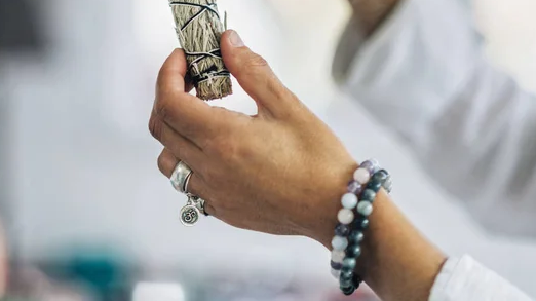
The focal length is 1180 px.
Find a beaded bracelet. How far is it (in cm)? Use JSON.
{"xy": [357, 222], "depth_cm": 65.6}
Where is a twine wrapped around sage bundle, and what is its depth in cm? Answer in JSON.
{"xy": [194, 12], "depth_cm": 70.7}
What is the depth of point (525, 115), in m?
0.928
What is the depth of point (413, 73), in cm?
93.7
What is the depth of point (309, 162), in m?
0.663
